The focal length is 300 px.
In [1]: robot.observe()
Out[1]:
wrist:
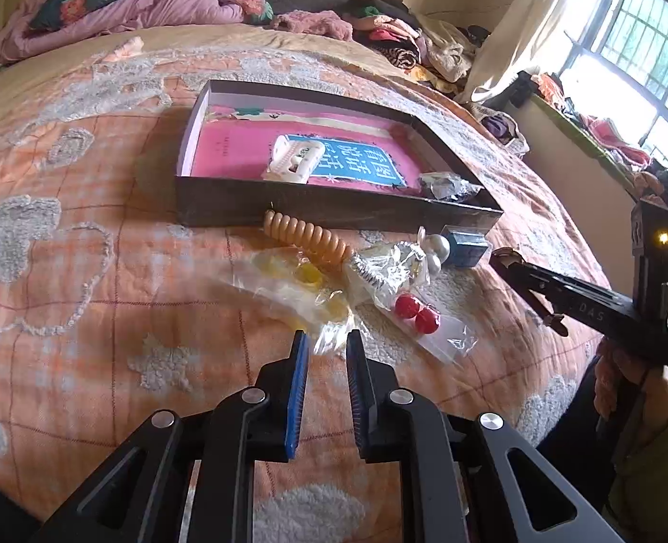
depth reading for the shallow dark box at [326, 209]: 205 mm
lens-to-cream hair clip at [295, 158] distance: 222 mm
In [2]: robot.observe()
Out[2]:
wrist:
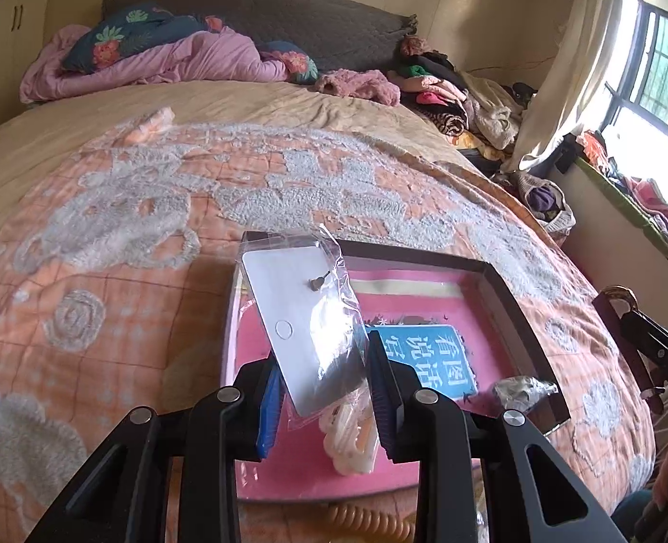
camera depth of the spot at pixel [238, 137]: 533 mm
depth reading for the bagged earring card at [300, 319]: 103 mm
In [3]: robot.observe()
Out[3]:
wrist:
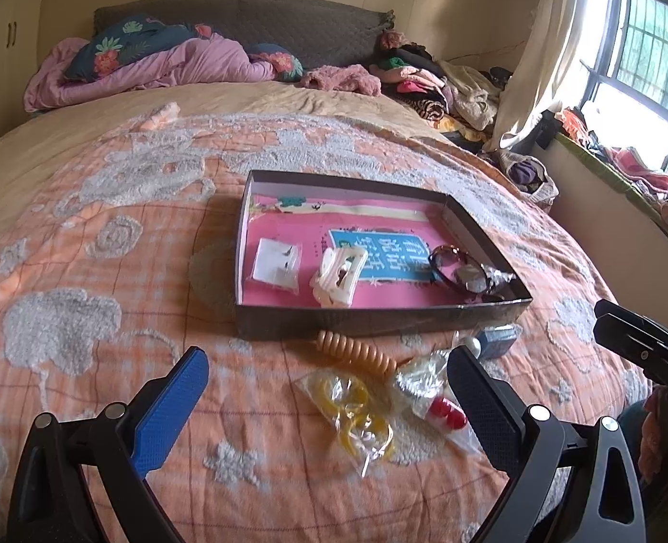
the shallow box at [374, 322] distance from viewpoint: 228 mm
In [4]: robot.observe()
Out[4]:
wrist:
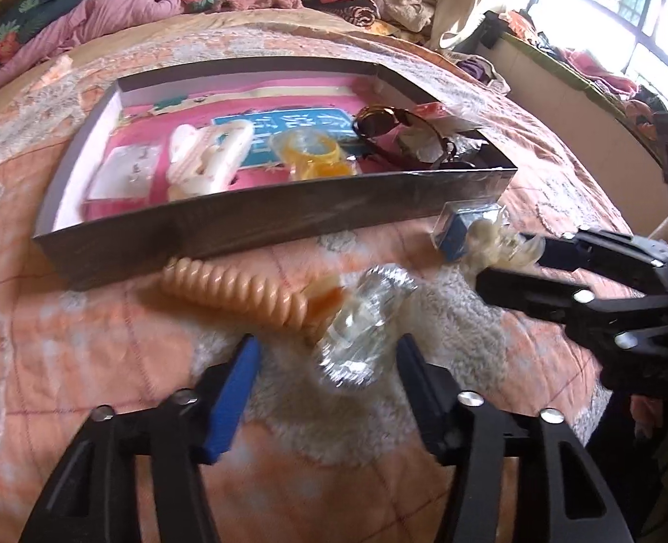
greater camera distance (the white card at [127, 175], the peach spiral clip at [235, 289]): the white card
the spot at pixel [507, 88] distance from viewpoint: 1131 mm
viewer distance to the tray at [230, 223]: 121 mm
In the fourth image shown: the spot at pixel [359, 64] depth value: 285 mm
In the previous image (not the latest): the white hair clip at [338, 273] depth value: 255 mm
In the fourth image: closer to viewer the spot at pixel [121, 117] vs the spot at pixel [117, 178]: the spot at pixel [117, 178]
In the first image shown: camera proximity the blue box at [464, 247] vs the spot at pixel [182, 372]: the spot at pixel [182, 372]
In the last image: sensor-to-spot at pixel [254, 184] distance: 168 mm
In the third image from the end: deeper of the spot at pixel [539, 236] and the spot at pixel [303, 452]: the spot at pixel [539, 236]
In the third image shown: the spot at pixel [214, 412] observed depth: 170 mm
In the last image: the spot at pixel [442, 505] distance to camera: 91 mm
